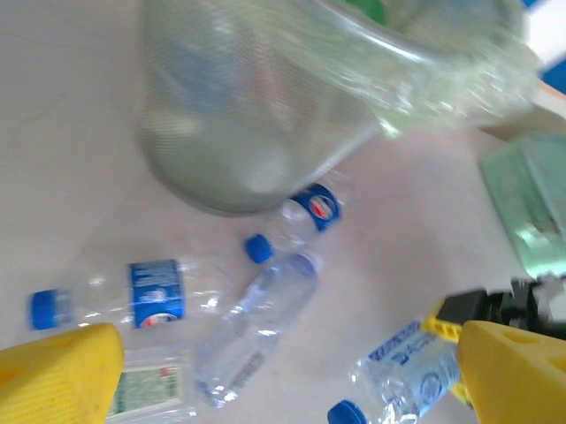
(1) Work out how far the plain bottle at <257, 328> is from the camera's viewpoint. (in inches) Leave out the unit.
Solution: 14.3
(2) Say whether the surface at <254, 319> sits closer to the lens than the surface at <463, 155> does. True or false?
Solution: True.
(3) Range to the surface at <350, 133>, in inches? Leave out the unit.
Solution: 10.1
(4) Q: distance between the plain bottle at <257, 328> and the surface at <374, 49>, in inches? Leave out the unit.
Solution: 11.4
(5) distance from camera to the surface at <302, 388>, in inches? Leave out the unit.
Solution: 14.4
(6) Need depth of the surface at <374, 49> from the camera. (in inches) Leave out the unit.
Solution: 6.5
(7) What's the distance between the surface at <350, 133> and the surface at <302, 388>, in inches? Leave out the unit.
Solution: 10.6
